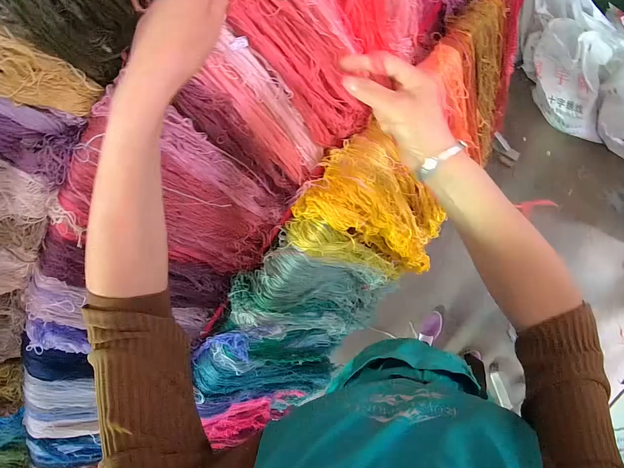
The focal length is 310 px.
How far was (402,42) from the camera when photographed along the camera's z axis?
1.416 ft

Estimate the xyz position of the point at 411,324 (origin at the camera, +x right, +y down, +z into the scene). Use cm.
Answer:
(43.8, 40.7, 126.9)

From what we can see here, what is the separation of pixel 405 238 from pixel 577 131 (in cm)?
121.6

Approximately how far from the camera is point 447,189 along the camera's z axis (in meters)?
0.251

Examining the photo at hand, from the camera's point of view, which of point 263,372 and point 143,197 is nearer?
point 143,197

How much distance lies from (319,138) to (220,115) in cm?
16.0

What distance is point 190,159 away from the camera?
1.083 ft

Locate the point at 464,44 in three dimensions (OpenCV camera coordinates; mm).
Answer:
(245, -322, 392)

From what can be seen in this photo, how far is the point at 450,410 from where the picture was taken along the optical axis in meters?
0.224

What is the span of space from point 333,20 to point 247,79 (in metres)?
0.124

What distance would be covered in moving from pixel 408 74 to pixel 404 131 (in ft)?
0.196

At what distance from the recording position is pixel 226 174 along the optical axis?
1.285 ft

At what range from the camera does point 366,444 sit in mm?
192

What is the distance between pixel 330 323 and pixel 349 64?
493 mm

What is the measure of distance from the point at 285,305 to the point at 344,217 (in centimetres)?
16.3

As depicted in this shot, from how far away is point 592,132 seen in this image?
89.1 cm

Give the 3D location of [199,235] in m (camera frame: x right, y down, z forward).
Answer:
(-0.150, 0.002, 0.388)

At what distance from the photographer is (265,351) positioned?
0.511m

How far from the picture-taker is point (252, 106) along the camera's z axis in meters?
0.335
